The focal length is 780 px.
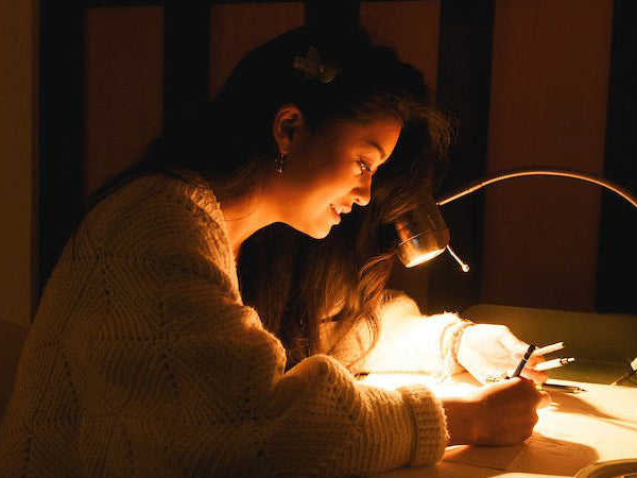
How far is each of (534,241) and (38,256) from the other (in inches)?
60.7

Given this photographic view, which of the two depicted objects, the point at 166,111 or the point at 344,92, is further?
the point at 166,111

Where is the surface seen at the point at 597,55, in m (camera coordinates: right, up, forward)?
(0.72, 0.47, 2.02)

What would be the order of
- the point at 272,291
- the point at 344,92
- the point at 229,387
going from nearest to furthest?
1. the point at 229,387
2. the point at 344,92
3. the point at 272,291

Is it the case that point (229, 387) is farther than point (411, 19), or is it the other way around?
point (411, 19)

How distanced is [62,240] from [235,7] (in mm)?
923

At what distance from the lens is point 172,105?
2.33 m

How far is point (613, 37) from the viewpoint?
6.51ft

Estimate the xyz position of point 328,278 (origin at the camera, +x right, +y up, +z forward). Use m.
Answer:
(0.02, -0.08, 1.63)

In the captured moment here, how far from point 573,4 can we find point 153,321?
155 cm

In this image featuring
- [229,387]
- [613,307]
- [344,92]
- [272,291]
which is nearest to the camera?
[229,387]

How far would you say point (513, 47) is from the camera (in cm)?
208

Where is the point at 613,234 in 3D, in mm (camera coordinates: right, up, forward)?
(760, 12, 2027)

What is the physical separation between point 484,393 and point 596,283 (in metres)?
1.04

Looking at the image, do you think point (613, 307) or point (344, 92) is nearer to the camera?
point (344, 92)

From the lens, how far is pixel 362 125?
1311mm

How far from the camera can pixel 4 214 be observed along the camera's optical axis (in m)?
2.51

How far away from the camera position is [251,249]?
5.20 ft

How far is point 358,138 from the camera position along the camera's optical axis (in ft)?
4.29

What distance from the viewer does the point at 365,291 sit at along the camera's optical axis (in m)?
1.69

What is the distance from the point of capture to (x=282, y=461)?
0.92m

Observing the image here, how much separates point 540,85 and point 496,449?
1250 mm

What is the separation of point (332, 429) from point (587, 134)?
1385 millimetres
